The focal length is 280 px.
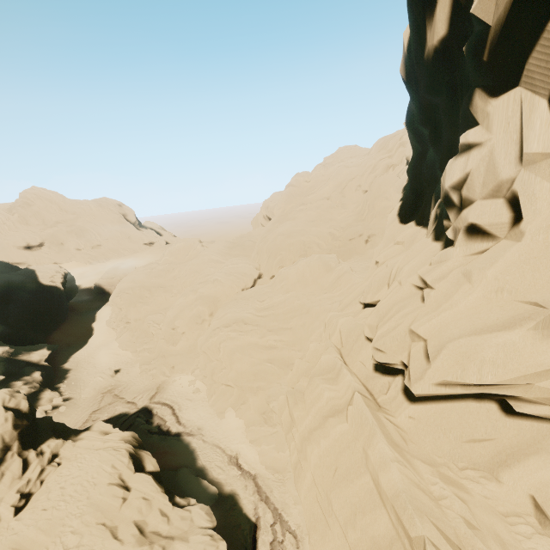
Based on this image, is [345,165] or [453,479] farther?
[345,165]

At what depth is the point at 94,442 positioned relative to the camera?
70.6 feet

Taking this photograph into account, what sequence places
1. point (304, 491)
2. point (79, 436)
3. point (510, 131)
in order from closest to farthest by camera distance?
point (510, 131) < point (304, 491) < point (79, 436)

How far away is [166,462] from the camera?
2492 cm

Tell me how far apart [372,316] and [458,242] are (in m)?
3.36

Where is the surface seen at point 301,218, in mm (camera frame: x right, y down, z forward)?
(3890, -8354, 40812)

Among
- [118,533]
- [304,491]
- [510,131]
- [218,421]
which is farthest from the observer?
[218,421]

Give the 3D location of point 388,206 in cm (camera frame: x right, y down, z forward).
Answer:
(1453, -872, 3509)

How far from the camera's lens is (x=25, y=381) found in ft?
115

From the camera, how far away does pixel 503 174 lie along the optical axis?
5.69 metres

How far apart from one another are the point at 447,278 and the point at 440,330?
1.69m

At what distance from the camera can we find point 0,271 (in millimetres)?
57969

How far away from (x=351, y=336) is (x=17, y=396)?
25.6m

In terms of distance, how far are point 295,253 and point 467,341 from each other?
3286cm

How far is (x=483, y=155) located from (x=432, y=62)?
343 centimetres

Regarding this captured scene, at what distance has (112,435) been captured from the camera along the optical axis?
22.5 m

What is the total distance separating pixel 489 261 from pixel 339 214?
35.2 meters

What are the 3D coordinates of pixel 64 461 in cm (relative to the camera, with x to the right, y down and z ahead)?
(-1510, 1338, 1969)

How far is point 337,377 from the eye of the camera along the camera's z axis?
9148 mm

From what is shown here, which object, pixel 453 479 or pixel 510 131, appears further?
pixel 453 479

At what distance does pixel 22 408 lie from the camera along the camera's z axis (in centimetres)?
2036

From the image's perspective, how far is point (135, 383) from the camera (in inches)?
1481

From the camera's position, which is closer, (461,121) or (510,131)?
(510,131)
